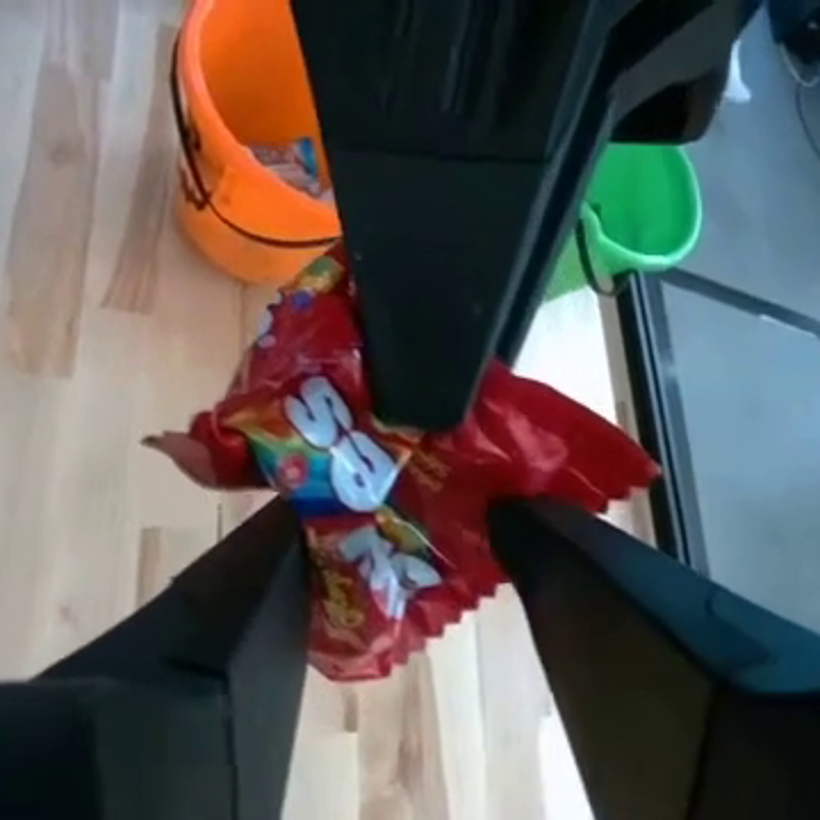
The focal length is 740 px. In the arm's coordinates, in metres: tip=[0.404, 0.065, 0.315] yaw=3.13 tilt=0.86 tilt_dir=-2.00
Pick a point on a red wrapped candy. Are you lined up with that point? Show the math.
Red wrapped candy: pixel (367, 484)
Where the gripper would land if lowered straight down: (439, 533)
Gap right in the picture ≈ -0.015 m
Gap up in the picture ≈ 0.004 m
Picture right, in the arm's axes = (cos(yaw), sin(yaw)) = (cos(3.13), sin(3.13)) = (-1.000, 0.012)
Picture up, in the arm's axes = (-sin(yaw), cos(yaw)) = (-0.012, -1.000)
Move = gap right · picture right + gap up · picture up = -0.015 · (-1.000, 0.012) + 0.004 · (-0.012, -1.000) = (0.015, -0.004) m
Goal = tip + move = (0.404, 0.065) + (0.015, -0.004) = (0.419, 0.061) m
Length of the move = √(0.015² + (-0.004)²) = 0.016 m
Lined up (within 0.02 m)? 0.016 < 0.02, so yes
